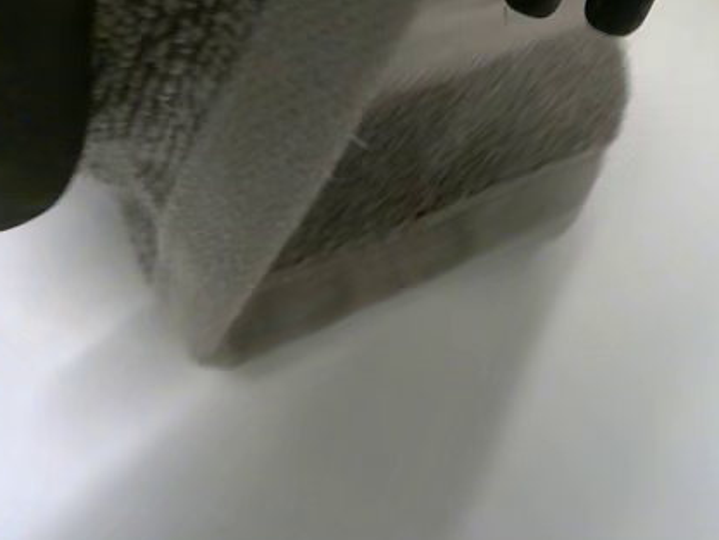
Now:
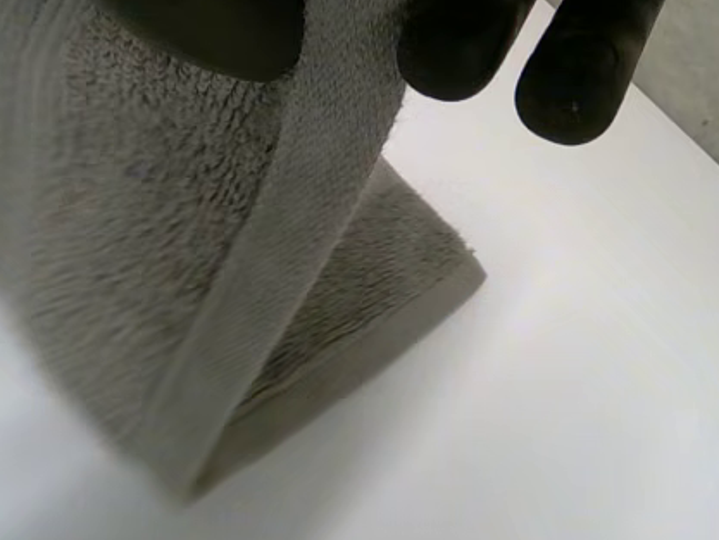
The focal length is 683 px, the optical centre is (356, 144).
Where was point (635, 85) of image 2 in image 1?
out of view
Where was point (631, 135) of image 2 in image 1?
out of view
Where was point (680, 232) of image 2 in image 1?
out of view
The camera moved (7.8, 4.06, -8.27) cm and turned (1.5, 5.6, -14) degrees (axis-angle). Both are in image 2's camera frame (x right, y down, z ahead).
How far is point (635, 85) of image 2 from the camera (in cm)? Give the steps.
Same point in image 1: out of view, so can't triangulate
Estimated depth ≈ 63.8 cm
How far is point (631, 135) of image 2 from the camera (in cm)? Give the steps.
Same point in image 1: out of view, so can't triangulate
Estimated depth ≈ 56.3 cm
